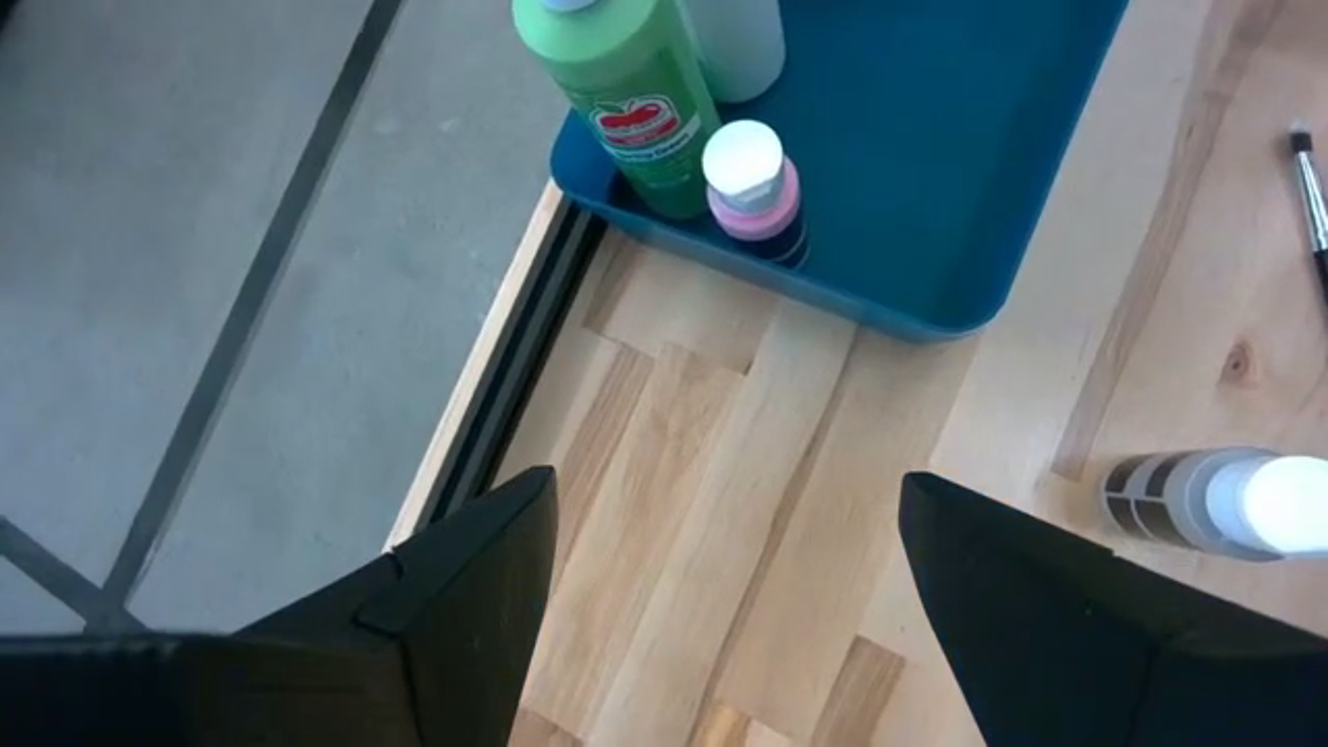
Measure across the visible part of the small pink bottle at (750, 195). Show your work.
Physical span ~ 3.2 cm
Edges: (708, 202), (798, 189)
Span in pixels = sqrt((798 - 708)**2 + (202 - 189)**2) = 91 px
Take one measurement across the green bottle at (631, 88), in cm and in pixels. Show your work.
Physical span ~ 4.3 cm
Edges: (587, 122), (690, 45)
Span in pixels = sqrt((690 - 587)**2 + (122 - 45)**2) = 129 px
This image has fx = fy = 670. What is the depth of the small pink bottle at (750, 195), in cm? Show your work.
Distance from the camera = focal length * physical span / span in pixels = 670 * 3.2 / 91 = 23.6 cm
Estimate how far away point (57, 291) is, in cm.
160.3
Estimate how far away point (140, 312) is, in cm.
152.7
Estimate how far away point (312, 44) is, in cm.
150.9
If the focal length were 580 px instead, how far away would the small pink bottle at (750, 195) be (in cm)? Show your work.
Distance from the camera = focal length * physical span / span in pixels = 580 * 3.2 / 91 = 20.4 cm
